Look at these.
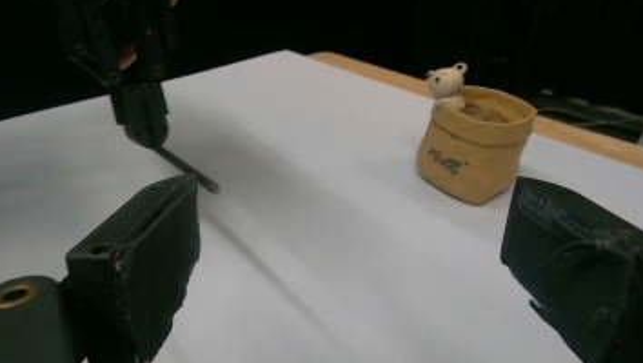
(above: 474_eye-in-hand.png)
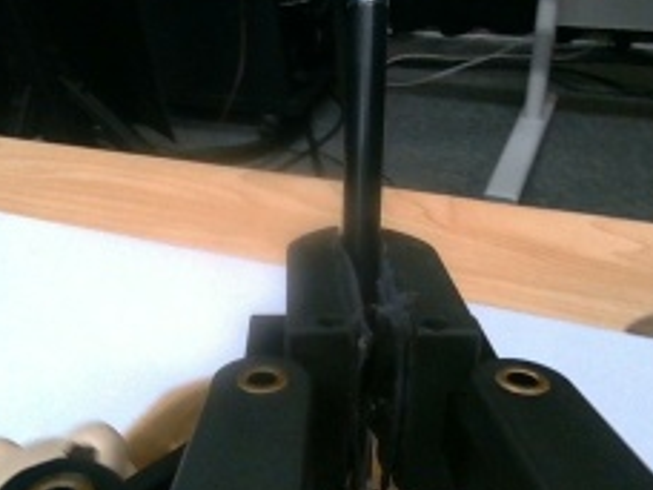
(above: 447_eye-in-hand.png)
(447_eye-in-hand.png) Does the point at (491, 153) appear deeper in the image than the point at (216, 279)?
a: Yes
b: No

a

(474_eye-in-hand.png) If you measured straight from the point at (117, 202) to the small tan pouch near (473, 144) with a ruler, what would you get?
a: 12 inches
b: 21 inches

a

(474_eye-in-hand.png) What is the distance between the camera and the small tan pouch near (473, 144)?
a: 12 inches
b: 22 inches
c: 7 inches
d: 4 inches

a

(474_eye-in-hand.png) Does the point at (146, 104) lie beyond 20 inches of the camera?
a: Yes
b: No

b

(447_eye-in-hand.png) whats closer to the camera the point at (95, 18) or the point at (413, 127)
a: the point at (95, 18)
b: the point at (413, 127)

a

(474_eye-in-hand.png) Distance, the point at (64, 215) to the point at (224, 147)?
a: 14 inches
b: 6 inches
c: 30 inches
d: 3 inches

b

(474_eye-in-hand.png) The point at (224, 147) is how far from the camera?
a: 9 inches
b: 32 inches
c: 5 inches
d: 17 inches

d

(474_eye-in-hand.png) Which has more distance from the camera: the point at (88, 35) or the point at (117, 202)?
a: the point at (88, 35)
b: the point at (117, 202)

b

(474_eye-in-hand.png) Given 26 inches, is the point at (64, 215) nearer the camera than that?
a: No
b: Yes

b

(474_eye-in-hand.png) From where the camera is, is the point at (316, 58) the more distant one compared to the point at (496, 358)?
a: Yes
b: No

a

